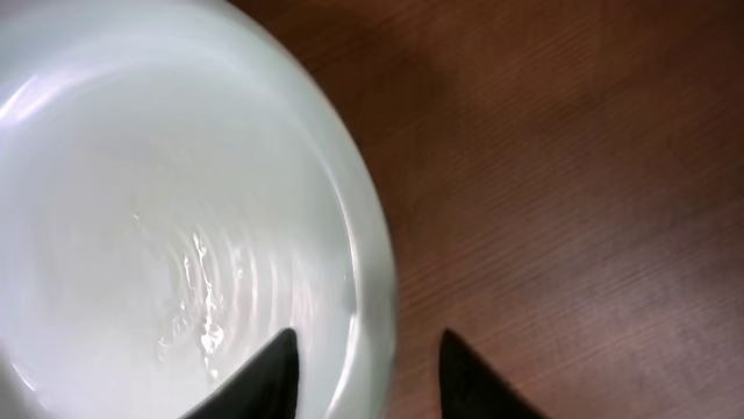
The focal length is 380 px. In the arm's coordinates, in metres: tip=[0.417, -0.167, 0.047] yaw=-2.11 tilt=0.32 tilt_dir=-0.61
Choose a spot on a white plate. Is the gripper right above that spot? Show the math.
White plate: at (194, 233)
Spot straight below the gripper: (365, 287)
Offset right in the picture ≈ -0.063 m
Offset up in the picture ≈ 0.020 m
Picture right, in the arm's axes = (cos(yaw), sin(yaw)) = (cos(-2.11), sin(-2.11)) = (-0.513, -0.858)
Picture up, in the arm's axes = (-sin(yaw), cos(yaw)) = (0.858, -0.513)
Move = offset right × picture right + offset up × picture up = -0.063 × (-0.513, -0.858) + 0.020 × (0.858, -0.513) = (0.049, 0.044) m
New position = tip + move = (0.417, -0.167) + (0.049, 0.044) = (0.466, -0.123) m
Distance to move = √(0.049² + 0.044²) = 0.066 m
Lined up (within 0.02 m)? 0.066 ≥ 0.02, so no
